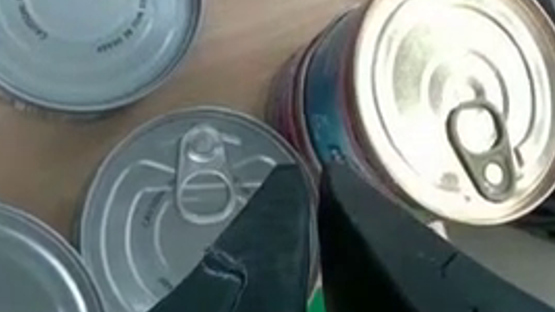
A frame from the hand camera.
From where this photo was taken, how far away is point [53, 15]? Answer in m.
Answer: 0.220 m
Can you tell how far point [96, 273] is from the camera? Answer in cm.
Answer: 21.4 cm
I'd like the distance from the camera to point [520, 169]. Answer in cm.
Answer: 23.5 cm
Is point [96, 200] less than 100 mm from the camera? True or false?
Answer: False
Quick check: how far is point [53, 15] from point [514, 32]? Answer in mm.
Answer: 155 mm
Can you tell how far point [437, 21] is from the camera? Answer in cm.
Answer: 21.5 cm
